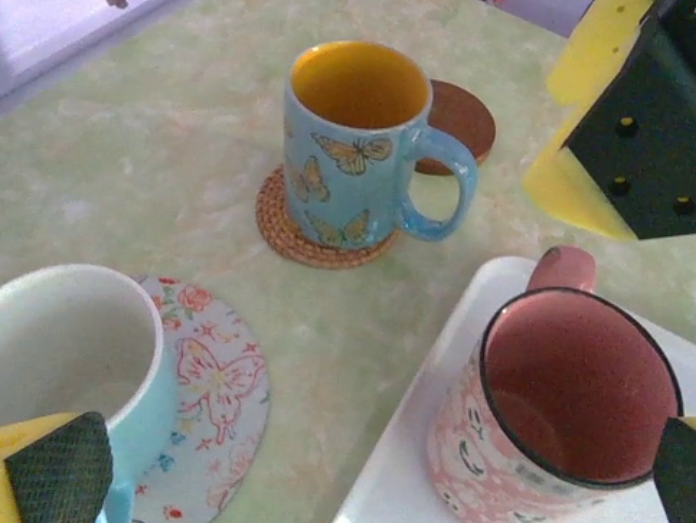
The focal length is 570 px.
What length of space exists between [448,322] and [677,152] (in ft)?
0.774

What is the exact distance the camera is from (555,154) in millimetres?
159

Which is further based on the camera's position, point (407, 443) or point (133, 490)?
point (407, 443)

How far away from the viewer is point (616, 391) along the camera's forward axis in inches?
10.52

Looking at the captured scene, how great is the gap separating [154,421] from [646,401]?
217 mm

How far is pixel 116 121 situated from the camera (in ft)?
1.490

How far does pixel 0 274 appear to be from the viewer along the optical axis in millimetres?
369

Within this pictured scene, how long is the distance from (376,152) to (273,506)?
0.199m

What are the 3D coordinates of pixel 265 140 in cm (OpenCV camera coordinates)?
(-6.6, -9.9, 45.8)

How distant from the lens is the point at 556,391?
310mm

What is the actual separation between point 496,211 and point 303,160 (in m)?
0.178

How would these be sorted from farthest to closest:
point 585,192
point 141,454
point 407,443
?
1. point 407,443
2. point 141,454
3. point 585,192

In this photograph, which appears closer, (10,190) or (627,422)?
(627,422)

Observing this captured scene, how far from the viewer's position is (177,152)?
1.449 ft

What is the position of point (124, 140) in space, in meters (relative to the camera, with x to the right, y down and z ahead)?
(-0.174, -0.095, 0.444)

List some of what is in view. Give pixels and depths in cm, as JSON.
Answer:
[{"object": "pink cup", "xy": [561, 412], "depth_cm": 31.6}, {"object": "pale blue cup", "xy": [56, 362], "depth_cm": 29.6}, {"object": "floral coaster", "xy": [222, 385], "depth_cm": 34.0}, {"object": "brown coaster", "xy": [460, 117], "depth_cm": 48.3}, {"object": "woven coaster", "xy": [301, 239], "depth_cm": 39.9}, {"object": "butterfly cup", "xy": [352, 146], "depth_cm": 30.8}]

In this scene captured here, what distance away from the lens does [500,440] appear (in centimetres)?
22.2

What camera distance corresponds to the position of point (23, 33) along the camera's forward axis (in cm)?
46.7
